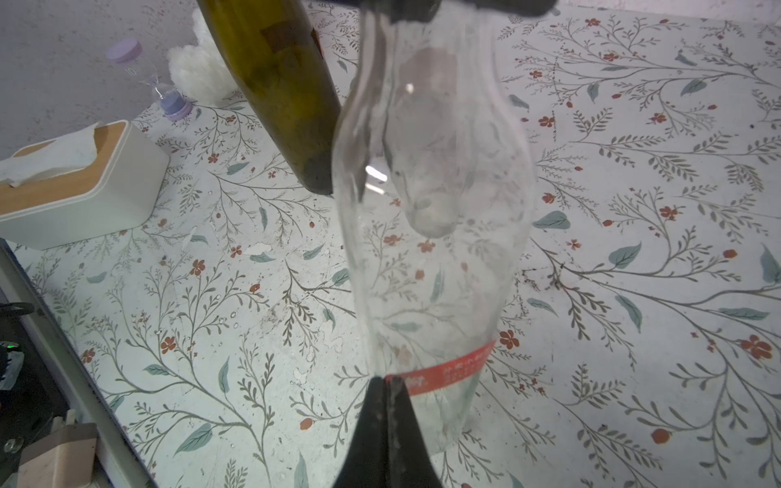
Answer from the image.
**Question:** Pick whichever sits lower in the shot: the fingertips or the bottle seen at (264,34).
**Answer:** The fingertips.

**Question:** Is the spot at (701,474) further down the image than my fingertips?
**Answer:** Yes.

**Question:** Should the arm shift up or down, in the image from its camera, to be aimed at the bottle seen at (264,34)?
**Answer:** Up.

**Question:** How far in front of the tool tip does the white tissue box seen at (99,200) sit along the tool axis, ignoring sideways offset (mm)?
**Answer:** Roughly 236 mm.

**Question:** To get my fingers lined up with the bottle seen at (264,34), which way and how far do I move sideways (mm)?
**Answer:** 89 mm to the left.

